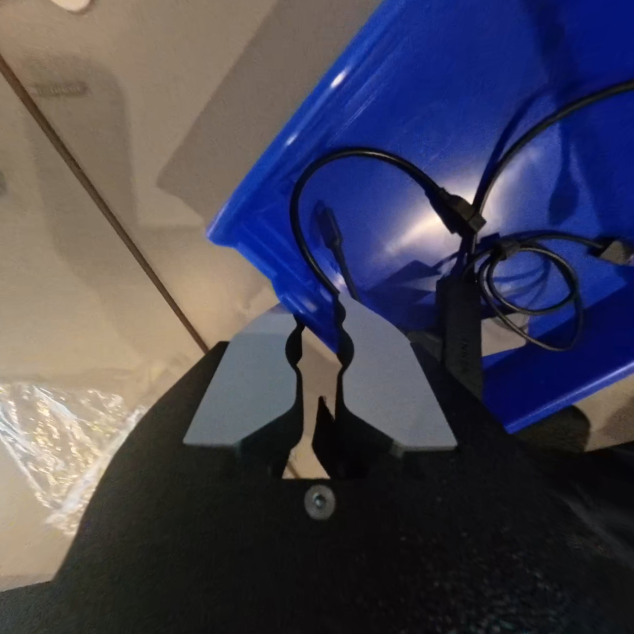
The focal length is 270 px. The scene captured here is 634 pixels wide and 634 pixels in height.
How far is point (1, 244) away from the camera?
189mm

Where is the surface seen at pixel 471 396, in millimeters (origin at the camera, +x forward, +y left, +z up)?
(75, -44, -22)

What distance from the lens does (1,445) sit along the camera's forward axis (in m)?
0.281

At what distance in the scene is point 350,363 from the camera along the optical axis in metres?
0.088

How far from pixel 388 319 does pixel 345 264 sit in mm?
66

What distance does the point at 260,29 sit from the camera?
0.144 meters

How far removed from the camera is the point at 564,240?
199 mm

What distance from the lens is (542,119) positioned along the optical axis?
16.2cm

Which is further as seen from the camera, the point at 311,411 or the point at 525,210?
the point at 311,411

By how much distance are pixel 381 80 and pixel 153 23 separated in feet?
0.410

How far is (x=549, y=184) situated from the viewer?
0.181 metres

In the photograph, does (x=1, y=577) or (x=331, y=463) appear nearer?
(x=331, y=463)

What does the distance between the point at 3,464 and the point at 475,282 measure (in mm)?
518

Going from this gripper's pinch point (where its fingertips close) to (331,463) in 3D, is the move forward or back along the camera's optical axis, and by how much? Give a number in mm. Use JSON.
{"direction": "back", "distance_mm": 25}

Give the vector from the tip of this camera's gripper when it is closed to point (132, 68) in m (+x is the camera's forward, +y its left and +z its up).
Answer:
(0.005, 0.104, 0.130)

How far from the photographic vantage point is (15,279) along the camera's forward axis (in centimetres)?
20.1

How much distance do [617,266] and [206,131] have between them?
1.051 ft

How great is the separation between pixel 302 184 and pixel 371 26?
0.287 ft

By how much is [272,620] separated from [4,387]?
353 millimetres

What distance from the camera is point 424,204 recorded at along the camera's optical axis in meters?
0.185

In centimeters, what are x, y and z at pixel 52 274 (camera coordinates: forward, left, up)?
(20.1, 20.0, 3.2)

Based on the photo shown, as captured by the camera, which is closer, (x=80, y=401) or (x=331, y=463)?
(x=331, y=463)

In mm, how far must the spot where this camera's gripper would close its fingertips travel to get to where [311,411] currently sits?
183

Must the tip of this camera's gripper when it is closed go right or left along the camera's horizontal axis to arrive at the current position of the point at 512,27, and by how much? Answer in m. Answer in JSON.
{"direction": "right", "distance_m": 0.105}

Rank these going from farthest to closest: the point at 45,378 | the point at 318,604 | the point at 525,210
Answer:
the point at 45,378 > the point at 525,210 > the point at 318,604

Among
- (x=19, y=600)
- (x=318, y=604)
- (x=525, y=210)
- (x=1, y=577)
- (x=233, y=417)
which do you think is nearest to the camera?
(x=318, y=604)

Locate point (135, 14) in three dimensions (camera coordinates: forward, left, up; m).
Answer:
(0.139, 0.095, 0.158)
